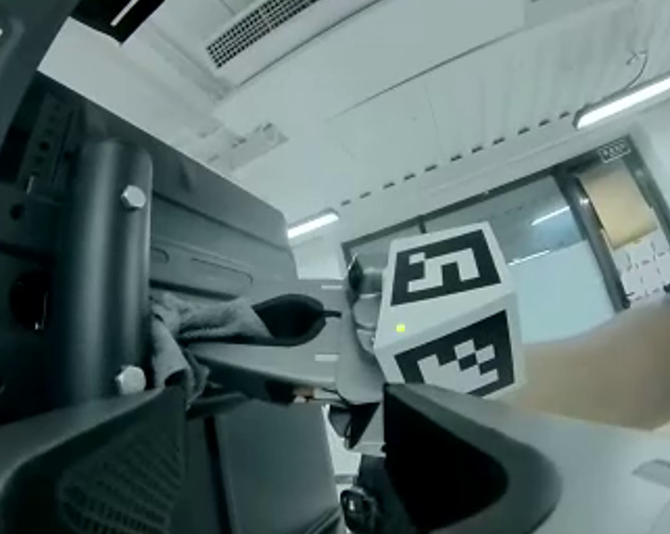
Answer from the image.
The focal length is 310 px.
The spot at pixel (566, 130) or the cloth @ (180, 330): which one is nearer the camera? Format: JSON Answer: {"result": "cloth @ (180, 330)"}
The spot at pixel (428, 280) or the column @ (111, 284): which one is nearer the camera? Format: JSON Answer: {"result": "column @ (111, 284)"}
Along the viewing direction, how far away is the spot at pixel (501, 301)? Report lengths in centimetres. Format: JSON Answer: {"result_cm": 13.0}
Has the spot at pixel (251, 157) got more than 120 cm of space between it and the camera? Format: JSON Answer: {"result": true}
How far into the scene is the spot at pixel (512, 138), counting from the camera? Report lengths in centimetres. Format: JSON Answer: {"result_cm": 298.8}
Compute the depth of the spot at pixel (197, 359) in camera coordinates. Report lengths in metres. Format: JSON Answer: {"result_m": 0.180}
